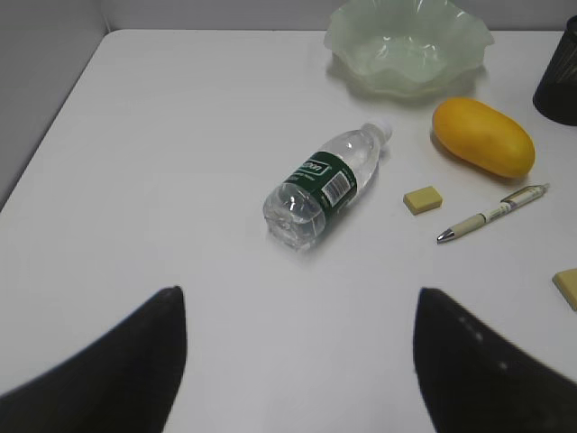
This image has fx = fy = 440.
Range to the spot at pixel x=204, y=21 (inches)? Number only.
27.2
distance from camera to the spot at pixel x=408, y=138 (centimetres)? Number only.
52.5
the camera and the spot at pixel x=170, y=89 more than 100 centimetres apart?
nope
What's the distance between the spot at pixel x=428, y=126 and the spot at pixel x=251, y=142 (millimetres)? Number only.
214
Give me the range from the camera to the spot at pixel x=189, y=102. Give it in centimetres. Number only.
57.9
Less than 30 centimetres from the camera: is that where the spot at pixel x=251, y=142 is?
nope
